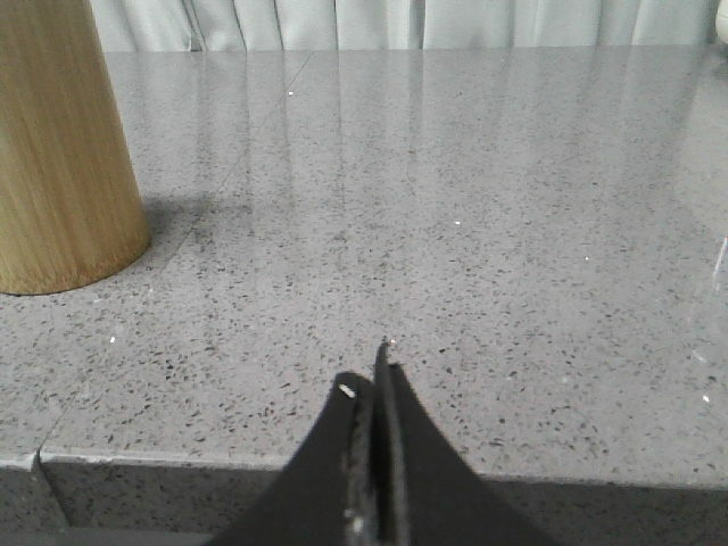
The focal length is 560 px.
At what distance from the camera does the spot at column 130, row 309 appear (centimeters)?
25.0 cm

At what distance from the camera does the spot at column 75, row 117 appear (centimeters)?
23.6 cm

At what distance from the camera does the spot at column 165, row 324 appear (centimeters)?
24.1 cm

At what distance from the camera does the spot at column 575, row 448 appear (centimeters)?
17.9 cm

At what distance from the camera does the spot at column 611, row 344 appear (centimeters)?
22.2 cm

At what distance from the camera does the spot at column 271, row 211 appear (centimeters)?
33.2 cm

